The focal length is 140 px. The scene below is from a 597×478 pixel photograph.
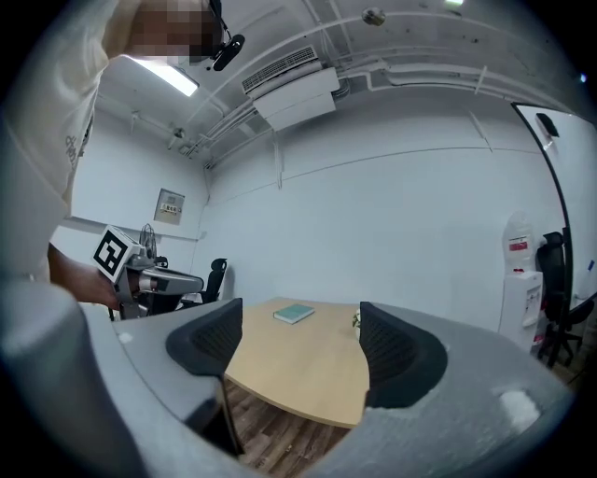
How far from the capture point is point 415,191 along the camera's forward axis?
100.6cm

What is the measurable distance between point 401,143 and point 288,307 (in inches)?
72.90

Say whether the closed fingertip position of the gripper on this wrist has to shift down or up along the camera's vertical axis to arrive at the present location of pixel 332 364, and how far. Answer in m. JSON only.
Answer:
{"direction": "down", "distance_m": 0.405}

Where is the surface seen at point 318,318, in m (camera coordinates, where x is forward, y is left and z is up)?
(0.830, -0.128, -0.537)

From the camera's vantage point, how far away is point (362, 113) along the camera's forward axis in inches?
52.54

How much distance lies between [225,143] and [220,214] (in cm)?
130.6

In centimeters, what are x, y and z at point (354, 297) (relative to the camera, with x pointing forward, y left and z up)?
(111.5, -48.4, -53.3)

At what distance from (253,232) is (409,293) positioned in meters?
1.771

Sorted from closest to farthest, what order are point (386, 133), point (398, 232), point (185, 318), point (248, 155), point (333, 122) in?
1. point (185, 318)
2. point (398, 232)
3. point (386, 133)
4. point (333, 122)
5. point (248, 155)

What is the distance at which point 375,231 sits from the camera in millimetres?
1129

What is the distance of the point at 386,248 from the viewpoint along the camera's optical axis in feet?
3.499

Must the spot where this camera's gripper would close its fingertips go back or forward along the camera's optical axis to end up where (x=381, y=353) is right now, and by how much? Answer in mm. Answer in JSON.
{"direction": "back", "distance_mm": 50}

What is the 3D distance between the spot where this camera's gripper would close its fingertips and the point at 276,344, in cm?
62.6

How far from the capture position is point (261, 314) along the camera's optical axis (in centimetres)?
91.6

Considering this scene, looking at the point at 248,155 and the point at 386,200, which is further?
the point at 248,155

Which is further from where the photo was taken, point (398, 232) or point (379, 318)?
point (398, 232)

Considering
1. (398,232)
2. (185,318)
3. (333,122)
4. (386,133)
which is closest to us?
(185,318)

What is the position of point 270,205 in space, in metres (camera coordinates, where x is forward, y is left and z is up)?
(1.700, 0.353, 0.367)

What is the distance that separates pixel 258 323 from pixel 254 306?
1.101 ft

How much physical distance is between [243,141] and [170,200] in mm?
1589

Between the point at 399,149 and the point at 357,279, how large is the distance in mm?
1332

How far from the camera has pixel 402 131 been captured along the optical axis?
1101mm

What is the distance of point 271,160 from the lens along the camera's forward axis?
6.035ft

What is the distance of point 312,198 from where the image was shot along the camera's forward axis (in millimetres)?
1458

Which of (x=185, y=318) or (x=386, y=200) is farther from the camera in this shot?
(x=386, y=200)

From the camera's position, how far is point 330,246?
1.289m

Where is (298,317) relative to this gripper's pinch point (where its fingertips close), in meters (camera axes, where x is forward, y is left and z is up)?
(0.697, -0.003, -0.458)
